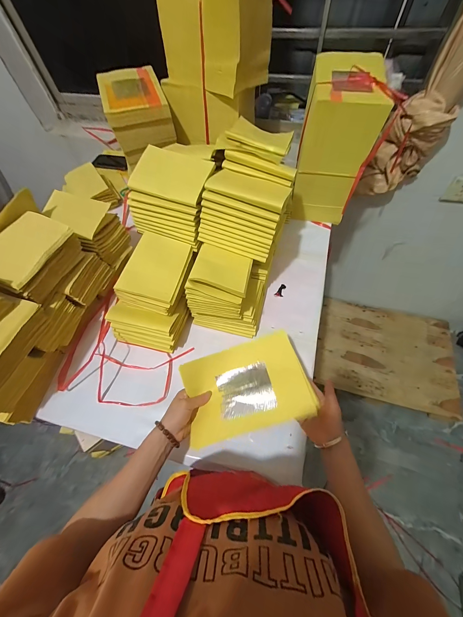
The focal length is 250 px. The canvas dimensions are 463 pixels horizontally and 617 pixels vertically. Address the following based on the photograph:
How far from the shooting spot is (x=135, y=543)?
21.8 centimetres

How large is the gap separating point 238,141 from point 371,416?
4.612ft

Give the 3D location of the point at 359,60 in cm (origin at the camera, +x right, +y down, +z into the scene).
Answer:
(31.6, -61.0, 60.5)

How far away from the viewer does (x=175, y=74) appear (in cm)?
67.9

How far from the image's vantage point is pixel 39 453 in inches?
54.56

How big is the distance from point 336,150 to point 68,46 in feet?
4.428

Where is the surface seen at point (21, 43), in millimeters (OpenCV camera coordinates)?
(-831, -1046, 971)

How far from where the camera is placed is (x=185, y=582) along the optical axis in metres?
0.186

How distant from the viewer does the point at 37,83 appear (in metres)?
1.058

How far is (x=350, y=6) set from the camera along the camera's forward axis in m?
1.631

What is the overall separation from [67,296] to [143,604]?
56.1 centimetres

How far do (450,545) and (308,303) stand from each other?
138.0 cm

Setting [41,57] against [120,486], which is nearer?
[120,486]

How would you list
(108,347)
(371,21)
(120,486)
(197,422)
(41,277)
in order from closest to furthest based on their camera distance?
(120,486), (197,422), (41,277), (108,347), (371,21)

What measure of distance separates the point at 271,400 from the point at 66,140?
157.5cm

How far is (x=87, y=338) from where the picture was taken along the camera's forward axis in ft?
2.128

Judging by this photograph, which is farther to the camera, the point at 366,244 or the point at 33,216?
the point at 366,244

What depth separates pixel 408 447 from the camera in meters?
1.260

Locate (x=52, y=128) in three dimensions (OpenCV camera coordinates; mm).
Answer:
(-857, -865, 1180)

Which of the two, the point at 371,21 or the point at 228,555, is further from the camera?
the point at 371,21

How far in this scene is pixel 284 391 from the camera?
461 mm

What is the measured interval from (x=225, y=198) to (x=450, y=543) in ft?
5.610

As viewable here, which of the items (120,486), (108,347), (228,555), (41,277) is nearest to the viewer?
(228,555)
